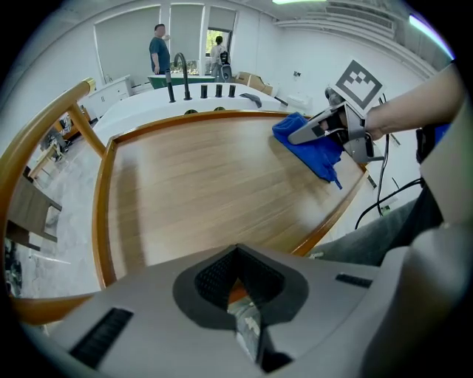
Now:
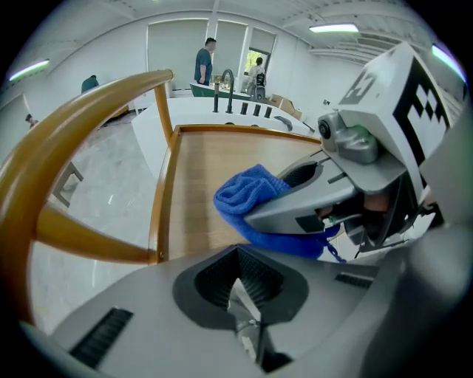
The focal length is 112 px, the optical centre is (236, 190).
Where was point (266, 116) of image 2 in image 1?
[230, 95]
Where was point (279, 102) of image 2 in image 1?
[247, 80]
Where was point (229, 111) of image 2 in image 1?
[188, 98]
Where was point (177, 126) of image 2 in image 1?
[111, 139]
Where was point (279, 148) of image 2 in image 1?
[235, 133]
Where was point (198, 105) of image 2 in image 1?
[153, 99]
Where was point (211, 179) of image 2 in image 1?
[143, 200]
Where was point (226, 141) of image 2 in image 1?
[164, 140]
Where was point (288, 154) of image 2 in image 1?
[247, 138]
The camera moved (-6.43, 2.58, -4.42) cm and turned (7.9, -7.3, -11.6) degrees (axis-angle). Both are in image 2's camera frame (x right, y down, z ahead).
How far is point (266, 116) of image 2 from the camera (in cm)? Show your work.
Same point in image 1: (230, 95)
Lens distortion: too large to triangulate
Estimated depth ~ 77.6 cm
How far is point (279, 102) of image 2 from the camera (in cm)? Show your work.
Same point in image 1: (247, 80)
Lens distortion: too large to triangulate
Estimated depth ~ 228.9 cm
